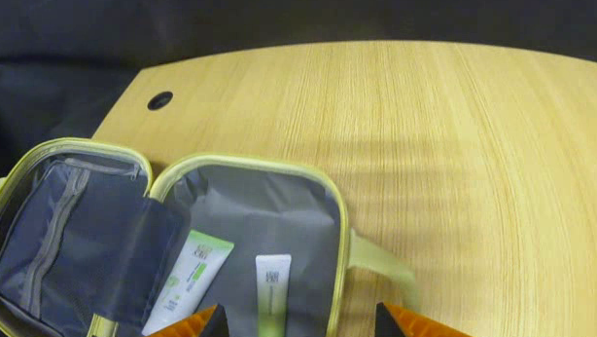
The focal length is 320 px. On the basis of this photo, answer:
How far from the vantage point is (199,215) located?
35.8cm

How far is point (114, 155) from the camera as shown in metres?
0.368

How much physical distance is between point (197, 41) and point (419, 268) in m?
0.565

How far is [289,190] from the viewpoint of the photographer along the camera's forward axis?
0.322 m

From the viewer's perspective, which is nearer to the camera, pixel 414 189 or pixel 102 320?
pixel 102 320

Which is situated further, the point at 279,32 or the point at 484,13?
the point at 279,32

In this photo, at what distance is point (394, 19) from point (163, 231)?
0.491 metres

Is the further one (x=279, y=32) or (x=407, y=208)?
(x=279, y=32)

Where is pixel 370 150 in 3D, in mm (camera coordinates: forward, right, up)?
(385, 91, 26)

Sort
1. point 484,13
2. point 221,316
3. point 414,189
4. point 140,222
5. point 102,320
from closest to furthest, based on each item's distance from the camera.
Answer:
1. point 221,316
2. point 102,320
3. point 140,222
4. point 414,189
5. point 484,13

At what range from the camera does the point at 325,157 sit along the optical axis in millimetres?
392

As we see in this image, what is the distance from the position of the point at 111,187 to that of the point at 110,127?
24.0 centimetres

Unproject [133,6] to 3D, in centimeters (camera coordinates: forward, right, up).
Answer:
(43.8, -29.5, 33.8)

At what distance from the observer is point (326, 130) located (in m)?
0.419

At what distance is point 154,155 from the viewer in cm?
45.7

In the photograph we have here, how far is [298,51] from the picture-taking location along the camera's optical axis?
546mm

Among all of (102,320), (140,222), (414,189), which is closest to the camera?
(102,320)

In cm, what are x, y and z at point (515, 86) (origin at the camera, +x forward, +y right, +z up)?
(40.6, 35.5, 15.7)

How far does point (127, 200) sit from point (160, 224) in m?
0.079

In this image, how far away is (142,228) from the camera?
0.292 m

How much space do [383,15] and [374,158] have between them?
0.283 metres

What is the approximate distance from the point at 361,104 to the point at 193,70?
358 millimetres

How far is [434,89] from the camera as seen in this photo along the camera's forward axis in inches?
16.89
